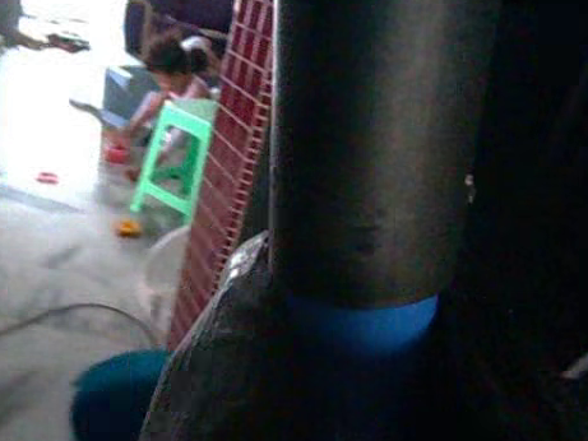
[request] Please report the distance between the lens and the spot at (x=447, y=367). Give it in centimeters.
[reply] Approximately 6.5 centimeters.
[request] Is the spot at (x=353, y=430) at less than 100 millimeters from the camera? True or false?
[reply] True.
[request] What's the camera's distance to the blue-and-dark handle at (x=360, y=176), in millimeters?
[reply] Estimated at 56 millimeters.
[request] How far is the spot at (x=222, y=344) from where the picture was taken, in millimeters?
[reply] 61 millimeters, roughly.
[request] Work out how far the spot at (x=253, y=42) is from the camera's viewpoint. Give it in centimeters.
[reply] Depth: 82.1 centimeters.
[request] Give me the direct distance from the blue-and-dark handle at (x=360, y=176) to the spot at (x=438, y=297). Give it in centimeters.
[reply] It comes to 2.2 centimeters.
